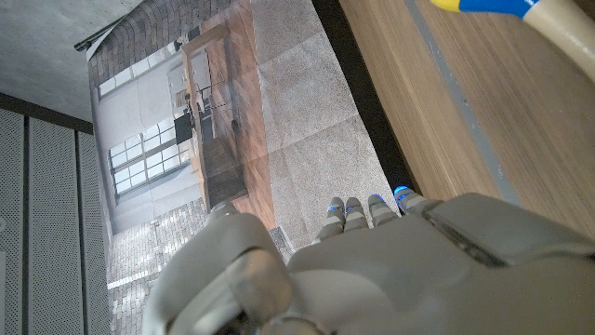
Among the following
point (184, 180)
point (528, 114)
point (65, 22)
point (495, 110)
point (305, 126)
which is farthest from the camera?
point (65, 22)

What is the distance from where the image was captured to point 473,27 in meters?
0.180

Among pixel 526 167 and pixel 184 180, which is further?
pixel 184 180

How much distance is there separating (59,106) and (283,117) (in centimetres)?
149.0

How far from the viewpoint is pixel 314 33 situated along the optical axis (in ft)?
1.731

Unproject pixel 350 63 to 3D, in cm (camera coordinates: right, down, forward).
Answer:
(13.3, -26.6, 52.4)

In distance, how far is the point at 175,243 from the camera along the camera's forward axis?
0.536 metres

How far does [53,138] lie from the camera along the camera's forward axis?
1124mm

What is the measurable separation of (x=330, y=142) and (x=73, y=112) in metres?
1.618

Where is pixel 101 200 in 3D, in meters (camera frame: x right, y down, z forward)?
(-0.598, 0.063, 0.626)

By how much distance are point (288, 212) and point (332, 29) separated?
46.2cm

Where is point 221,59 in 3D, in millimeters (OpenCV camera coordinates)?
(-222, -316, 596)

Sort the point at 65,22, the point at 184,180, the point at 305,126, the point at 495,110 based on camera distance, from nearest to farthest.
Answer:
the point at 495,110 → the point at 305,126 → the point at 184,180 → the point at 65,22

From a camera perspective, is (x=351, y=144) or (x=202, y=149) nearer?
(x=351, y=144)

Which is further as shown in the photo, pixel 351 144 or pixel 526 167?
pixel 351 144

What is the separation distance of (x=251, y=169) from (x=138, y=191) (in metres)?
0.356

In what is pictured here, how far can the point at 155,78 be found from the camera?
65.1 cm

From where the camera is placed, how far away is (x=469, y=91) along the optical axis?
20.9cm

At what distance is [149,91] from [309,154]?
0.560 meters

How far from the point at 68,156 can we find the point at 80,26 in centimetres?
65.8

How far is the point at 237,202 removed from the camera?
50.9cm

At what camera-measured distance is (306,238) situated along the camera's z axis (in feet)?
1.488

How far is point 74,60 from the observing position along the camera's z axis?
0.980 metres
